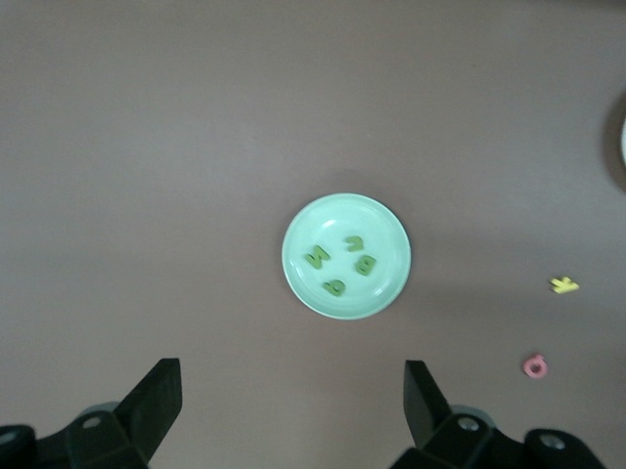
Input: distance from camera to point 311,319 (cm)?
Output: roughly 63.8 centimetres
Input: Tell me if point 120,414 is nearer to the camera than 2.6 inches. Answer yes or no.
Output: no
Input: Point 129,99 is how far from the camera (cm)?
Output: roughly 62.1 centimetres
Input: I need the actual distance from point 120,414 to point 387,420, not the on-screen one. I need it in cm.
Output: roughly 62.0 centimetres
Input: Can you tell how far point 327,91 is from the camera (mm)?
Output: roughly 594 millimetres
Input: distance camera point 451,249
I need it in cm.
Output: roughly 60.5 centimetres
